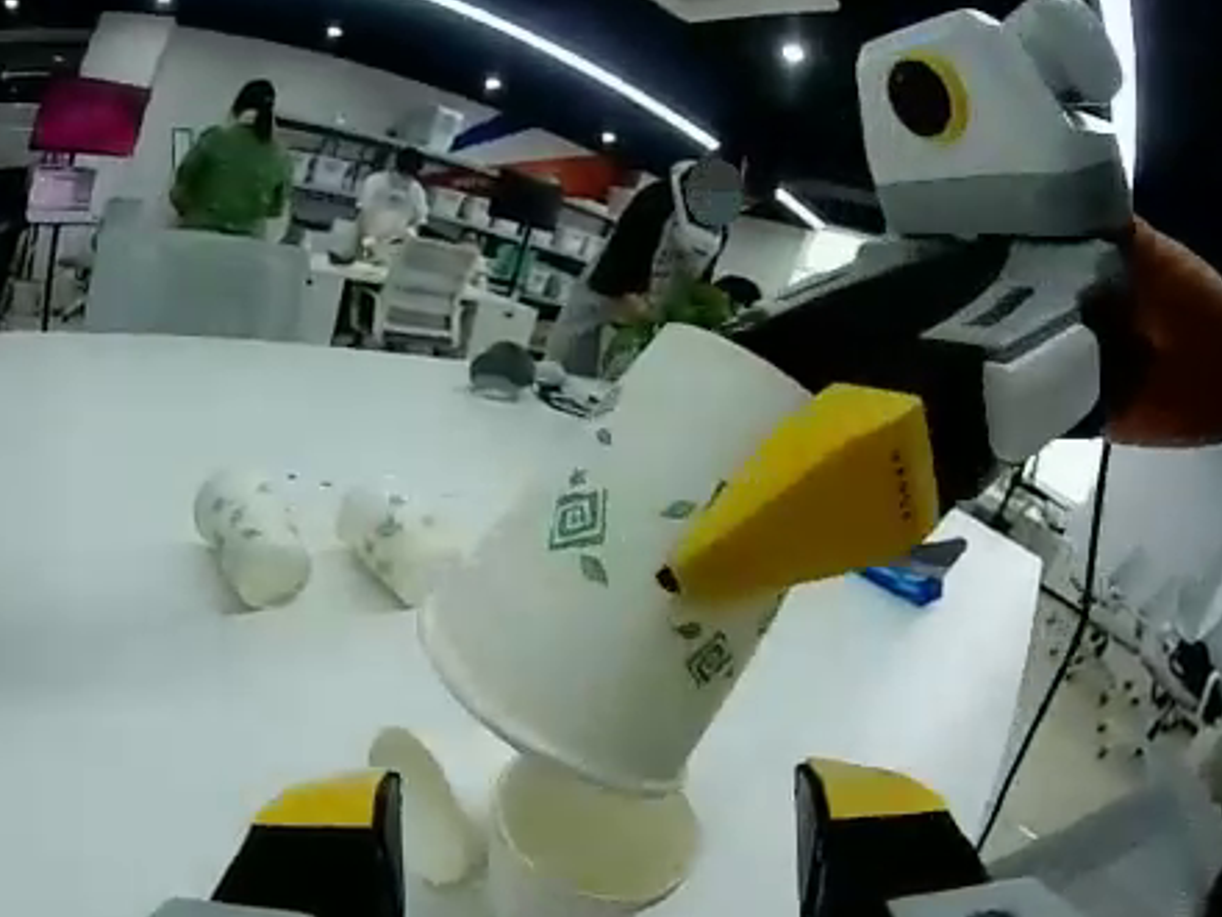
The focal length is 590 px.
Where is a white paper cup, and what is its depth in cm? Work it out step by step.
Location: (606, 673)
Endpoints: (522, 748), (746, 354)
Apparent size = sqrt((746 - 522)^2 + (748 - 354)^2) = 453 px
True size ≈ 8.6 cm
Distance from the camera = focal length * true size / apparent size = 590 * 8.6 / 453 = 11.2 cm
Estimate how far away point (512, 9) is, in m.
2.831
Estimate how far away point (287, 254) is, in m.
0.934
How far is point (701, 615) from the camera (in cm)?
10.4
